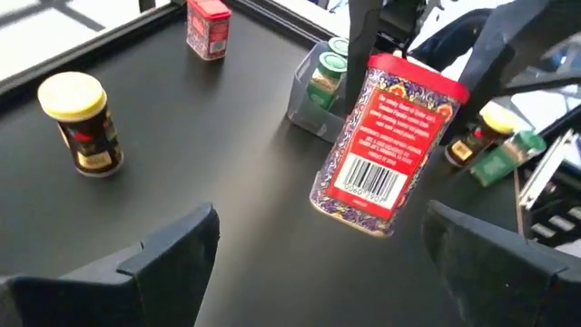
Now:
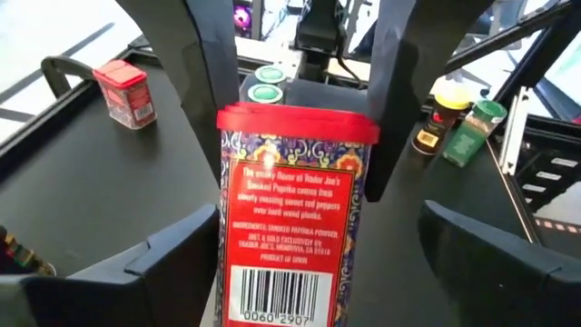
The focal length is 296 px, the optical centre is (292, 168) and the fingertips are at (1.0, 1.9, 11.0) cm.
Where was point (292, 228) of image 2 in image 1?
[394, 140]
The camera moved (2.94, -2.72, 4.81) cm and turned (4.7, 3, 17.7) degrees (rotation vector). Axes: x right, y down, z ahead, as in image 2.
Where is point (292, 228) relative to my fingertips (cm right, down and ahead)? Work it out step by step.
Match in image 1: (394, 140)
Lens distortion: small
Without the rotation = (394, 140) rotated by (-4.7, -3, -17.7) degrees = (367, 138)
Parallax in y = 138 - 228 = -90 px
Pixels from centre = 138 - 168 = -30 px
Depth = (focal length * move down - pixels from centre * move ahead) / parallax = (296 * (-2.72) - (-30) * 4.81) / (-90) = (-805.12 - (-144.3)) / (-90) = -660.82 / (-90) = 7.3 cm
Right of the camera = (x - centre x) * depth / focal length = (292 - 292) * 7.3 / 296 = 0.0 cm
Down from the camera = (y - centre y) * depth / focal length = (228 - 168) * 7.3 / 296 = 1.5 cm
From the fingertips = (right, down, depth) - fingertips = (0.0, 1.5, 7.3) - (1.0, 1.9, 11.0) = (-1.0, -0.4, -3.7) cm
Is that point where the fingertips would close? maybe
